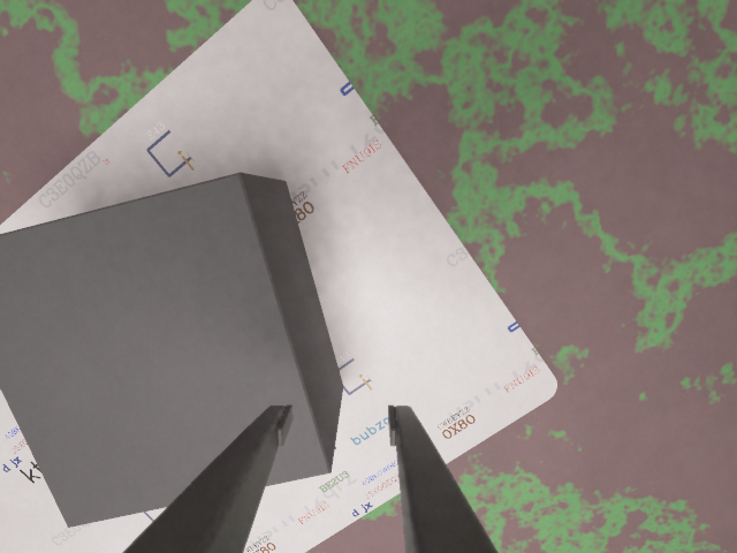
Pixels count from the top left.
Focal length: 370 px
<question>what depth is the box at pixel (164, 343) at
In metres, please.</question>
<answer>about 0.148 m</answer>
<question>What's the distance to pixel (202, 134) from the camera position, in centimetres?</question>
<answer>about 20.4 cm</answer>
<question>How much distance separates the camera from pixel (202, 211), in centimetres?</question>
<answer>about 13.7 cm</answer>
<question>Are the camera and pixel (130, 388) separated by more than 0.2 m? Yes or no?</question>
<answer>no</answer>
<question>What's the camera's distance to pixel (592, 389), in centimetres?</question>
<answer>about 23.6 cm</answer>
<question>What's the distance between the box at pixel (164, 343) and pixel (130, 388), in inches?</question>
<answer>about 1.0 in</answer>
